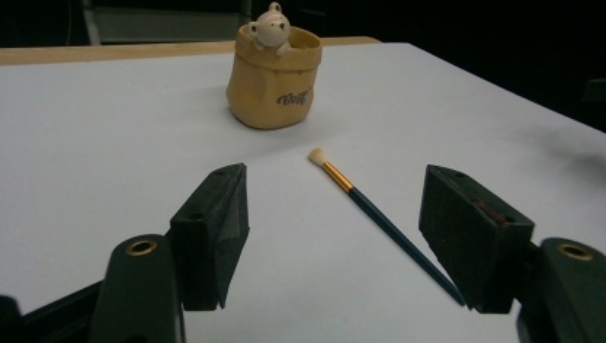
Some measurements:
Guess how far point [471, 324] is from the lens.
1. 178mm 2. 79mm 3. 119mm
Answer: 1. 178mm
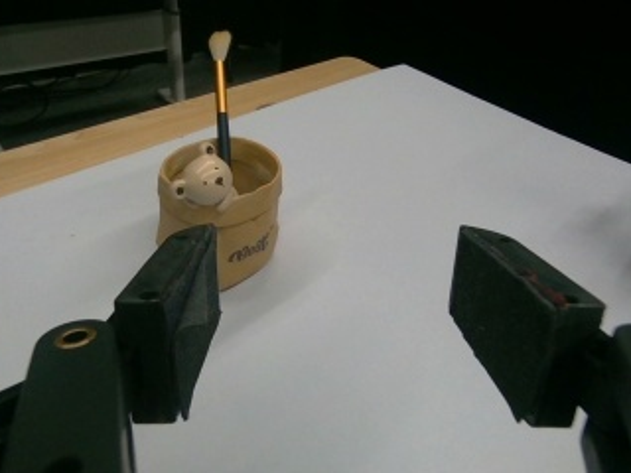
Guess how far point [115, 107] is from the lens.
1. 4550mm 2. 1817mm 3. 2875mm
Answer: 2. 1817mm
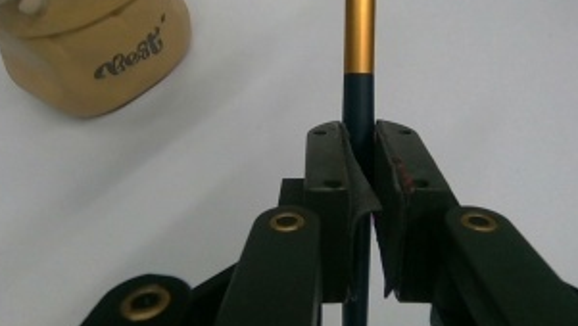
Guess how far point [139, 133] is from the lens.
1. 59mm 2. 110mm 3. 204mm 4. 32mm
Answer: 3. 204mm
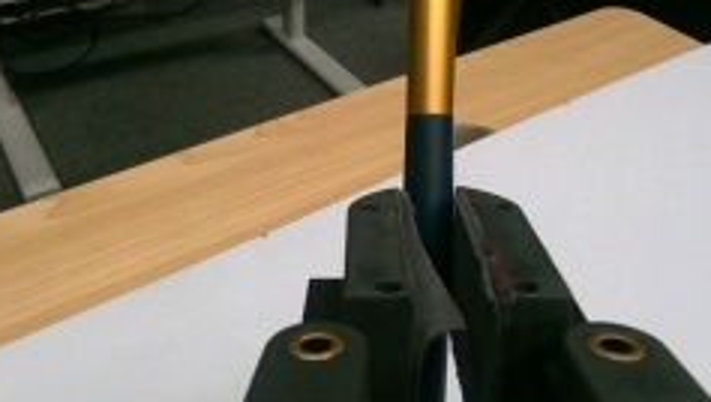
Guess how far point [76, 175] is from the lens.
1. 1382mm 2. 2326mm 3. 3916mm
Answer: 1. 1382mm
